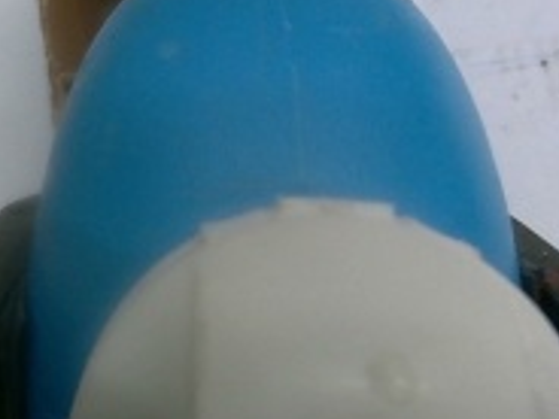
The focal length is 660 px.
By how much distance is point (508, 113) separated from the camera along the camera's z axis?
1.298ft

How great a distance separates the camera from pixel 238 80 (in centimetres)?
7.4

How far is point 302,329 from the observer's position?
0.055 metres

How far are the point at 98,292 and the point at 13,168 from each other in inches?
12.92

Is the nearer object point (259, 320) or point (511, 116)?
point (259, 320)

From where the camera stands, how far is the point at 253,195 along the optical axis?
6.8 centimetres

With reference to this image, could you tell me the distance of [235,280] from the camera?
58 mm

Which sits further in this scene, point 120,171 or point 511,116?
point 511,116

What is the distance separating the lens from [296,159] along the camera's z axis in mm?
70

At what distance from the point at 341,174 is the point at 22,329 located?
4.2cm

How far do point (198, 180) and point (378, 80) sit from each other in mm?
25

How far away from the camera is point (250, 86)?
7.4 centimetres

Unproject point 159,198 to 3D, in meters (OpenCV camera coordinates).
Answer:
(-0.013, -0.001, 0.070)

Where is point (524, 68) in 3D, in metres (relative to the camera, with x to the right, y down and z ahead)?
(0.137, -0.081, 0.396)

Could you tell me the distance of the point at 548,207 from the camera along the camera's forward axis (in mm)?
399

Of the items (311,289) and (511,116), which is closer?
(311,289)

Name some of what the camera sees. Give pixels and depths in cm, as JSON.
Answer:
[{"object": "white cap", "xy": [326, 390], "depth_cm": 5.3}]
